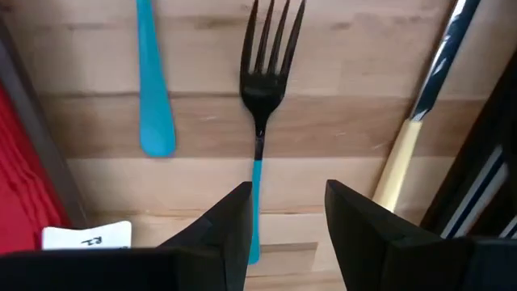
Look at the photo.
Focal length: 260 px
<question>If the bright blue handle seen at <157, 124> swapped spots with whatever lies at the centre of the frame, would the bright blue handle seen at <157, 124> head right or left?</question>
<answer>Right.</answer>
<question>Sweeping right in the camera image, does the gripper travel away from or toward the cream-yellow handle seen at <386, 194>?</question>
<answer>Toward.</answer>
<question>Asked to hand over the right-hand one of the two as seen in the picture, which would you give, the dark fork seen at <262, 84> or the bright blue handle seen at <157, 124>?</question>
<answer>The dark fork.</answer>
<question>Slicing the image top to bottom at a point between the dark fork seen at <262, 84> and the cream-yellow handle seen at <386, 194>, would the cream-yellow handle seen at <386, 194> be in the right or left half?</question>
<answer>Right.</answer>
